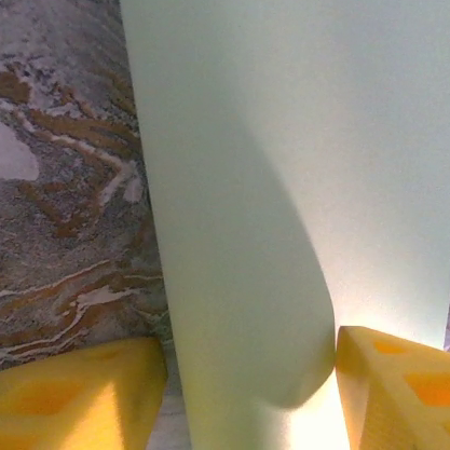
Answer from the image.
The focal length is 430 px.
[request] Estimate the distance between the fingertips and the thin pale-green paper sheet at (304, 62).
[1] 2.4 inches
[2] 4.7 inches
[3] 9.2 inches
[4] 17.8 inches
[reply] 1
